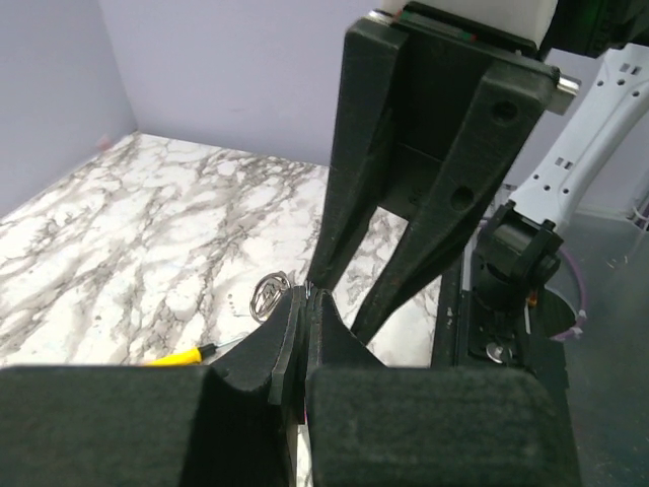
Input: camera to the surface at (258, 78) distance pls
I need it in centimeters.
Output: About 76.1 centimetres
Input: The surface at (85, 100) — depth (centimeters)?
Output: About 76.9 centimetres
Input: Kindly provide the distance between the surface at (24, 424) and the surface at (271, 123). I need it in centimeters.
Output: About 82.9 centimetres
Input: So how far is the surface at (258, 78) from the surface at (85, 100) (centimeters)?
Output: About 34.2 centimetres
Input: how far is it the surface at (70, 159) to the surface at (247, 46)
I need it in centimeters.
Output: About 40.8 centimetres
